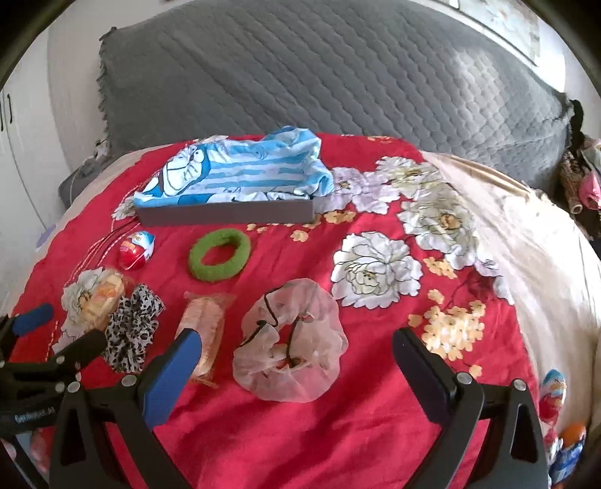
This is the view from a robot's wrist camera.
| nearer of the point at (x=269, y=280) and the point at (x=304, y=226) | the point at (x=269, y=280) |
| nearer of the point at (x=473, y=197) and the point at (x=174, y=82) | the point at (x=473, y=197) |
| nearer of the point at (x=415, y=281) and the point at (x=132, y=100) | the point at (x=415, y=281) |
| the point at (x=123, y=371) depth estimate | 16.3 centimeters |
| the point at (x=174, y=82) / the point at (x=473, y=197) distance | 91.8 centimeters |
